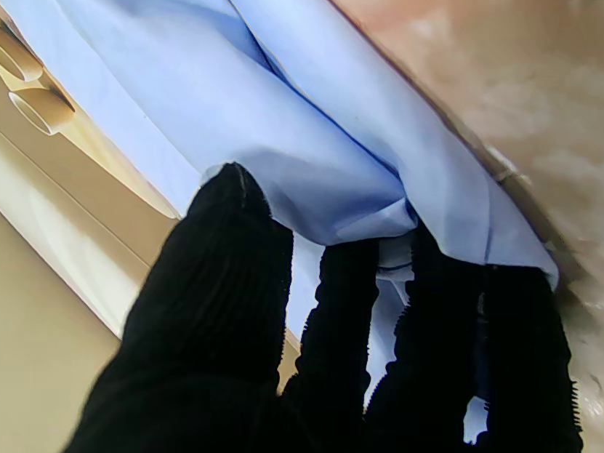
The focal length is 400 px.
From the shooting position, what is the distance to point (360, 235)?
12.9cm

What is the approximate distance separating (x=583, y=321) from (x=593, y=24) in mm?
79

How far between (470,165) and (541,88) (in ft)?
0.080

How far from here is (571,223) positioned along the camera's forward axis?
99 mm

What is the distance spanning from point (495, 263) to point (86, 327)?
47.2 cm

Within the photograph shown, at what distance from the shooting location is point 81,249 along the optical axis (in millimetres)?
489

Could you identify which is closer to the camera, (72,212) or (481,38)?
(481,38)

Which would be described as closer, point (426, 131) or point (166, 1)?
point (426, 131)

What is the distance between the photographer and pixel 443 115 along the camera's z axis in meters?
0.109

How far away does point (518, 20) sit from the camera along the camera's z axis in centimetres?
8.1

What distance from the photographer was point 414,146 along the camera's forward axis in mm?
108

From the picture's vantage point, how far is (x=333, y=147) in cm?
12.2

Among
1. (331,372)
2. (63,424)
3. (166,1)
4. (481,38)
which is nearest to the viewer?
(481,38)

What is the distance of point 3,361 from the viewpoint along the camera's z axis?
416 mm

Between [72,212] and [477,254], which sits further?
[72,212]

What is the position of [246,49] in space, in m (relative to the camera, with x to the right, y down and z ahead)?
(-0.018, -0.058, 0.131)

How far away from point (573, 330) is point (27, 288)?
54.2 centimetres

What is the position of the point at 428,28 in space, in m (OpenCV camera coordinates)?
(0.030, -0.047, 0.097)

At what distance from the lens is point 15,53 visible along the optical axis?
0.665m

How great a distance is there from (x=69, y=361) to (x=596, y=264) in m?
0.487

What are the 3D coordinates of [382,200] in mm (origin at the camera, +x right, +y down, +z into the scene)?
(24, -8, 123)

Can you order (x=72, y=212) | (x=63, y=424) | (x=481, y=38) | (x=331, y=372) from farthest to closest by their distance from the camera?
(x=72, y=212)
(x=63, y=424)
(x=331, y=372)
(x=481, y=38)
